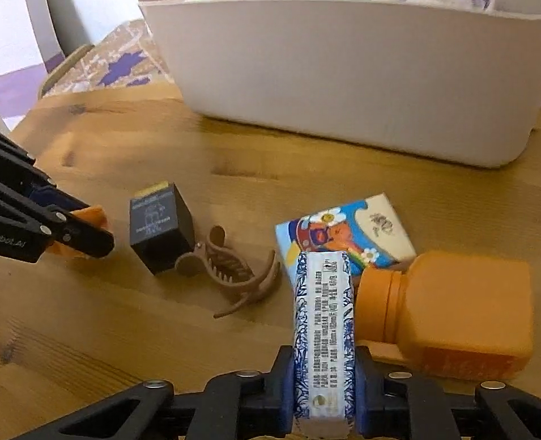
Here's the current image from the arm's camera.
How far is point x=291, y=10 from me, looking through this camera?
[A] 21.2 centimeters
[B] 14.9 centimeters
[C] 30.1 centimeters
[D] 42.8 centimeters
[A]

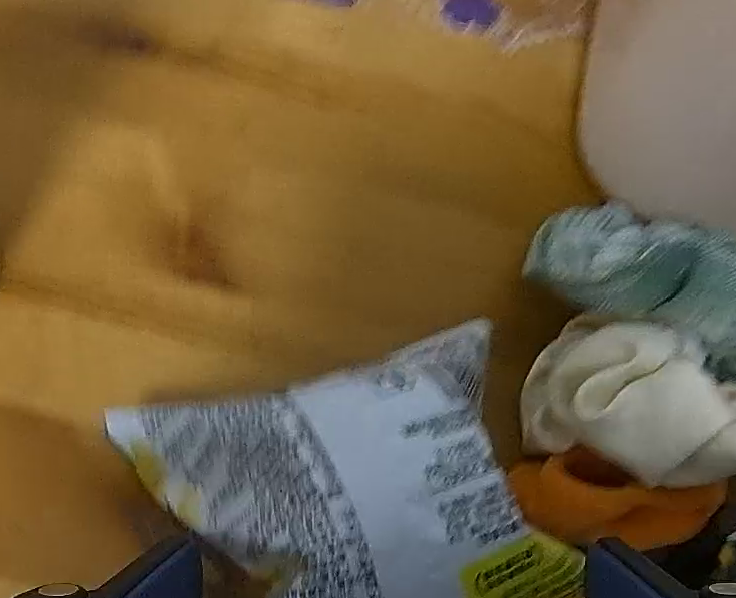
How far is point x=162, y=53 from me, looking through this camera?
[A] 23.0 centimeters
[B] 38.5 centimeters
[A]

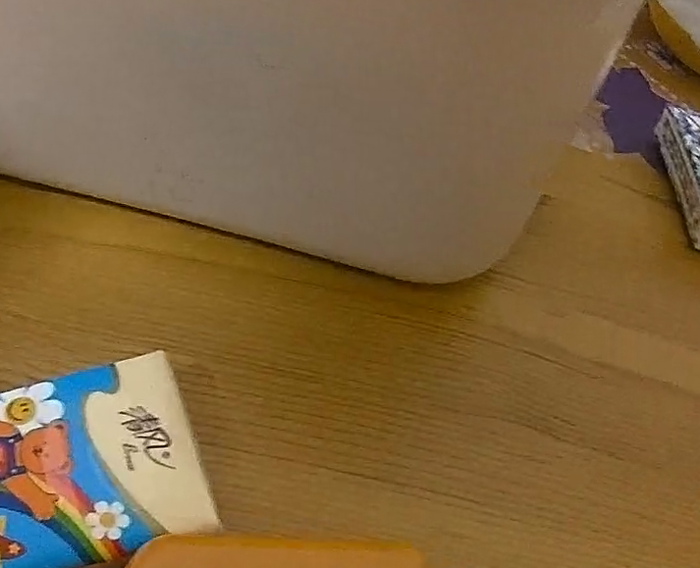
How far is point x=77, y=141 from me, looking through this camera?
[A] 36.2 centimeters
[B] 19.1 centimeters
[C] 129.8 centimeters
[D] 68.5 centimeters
[B]

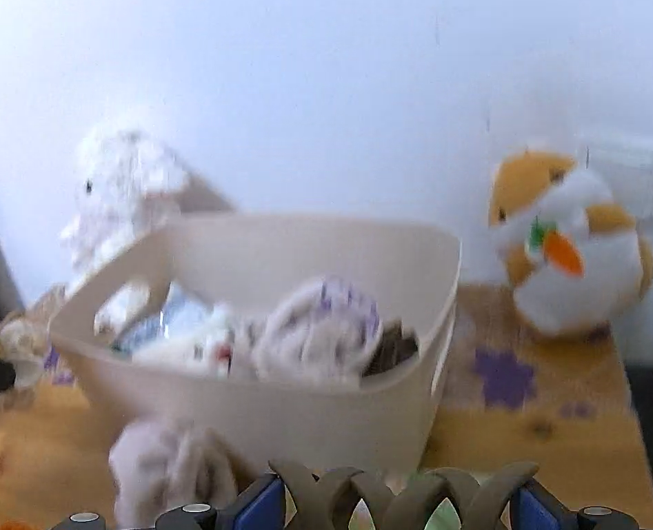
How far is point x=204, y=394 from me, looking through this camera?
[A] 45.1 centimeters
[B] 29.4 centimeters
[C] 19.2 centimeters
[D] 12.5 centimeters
[B]

